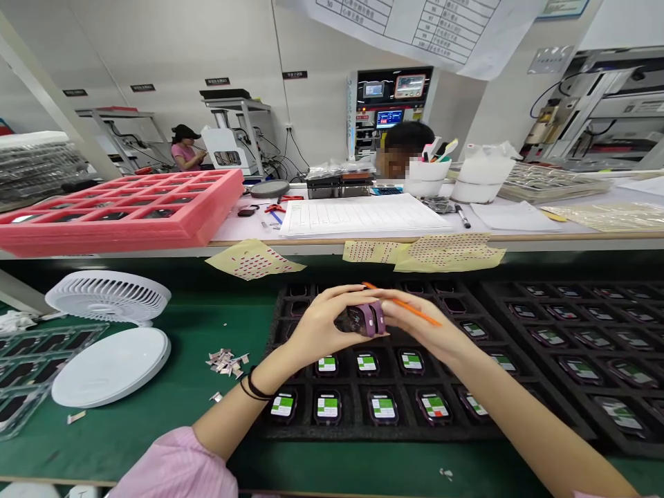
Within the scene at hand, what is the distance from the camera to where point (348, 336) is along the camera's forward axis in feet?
0.834

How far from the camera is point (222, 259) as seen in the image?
41.4cm

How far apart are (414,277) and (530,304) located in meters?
0.235

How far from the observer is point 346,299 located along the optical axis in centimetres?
25.4

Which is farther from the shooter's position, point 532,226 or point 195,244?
point 532,226

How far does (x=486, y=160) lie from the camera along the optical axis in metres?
0.454

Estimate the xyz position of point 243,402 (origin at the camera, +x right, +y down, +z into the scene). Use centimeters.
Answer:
(-10.0, 22.7, 23.9)

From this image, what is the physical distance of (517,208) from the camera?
46.0cm

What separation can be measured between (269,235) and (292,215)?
0.089m

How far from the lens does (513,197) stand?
20.96 inches

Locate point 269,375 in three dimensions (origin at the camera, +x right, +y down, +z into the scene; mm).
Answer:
(-72, 191, 245)

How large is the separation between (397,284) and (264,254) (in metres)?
0.337

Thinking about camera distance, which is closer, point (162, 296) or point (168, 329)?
point (162, 296)

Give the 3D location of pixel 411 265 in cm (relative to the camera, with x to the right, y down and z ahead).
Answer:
(14.9, 4.3, 42.5)

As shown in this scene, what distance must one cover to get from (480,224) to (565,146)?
53.32 inches

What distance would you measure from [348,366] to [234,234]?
35.9 centimetres

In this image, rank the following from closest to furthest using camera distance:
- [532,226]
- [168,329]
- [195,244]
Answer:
[195,244]
[532,226]
[168,329]

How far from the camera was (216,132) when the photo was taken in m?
1.968

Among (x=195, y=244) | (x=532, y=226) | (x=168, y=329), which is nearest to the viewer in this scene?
(x=195, y=244)

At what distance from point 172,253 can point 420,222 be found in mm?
474

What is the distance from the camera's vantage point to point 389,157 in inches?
38.65

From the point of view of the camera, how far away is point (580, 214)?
44.1 cm
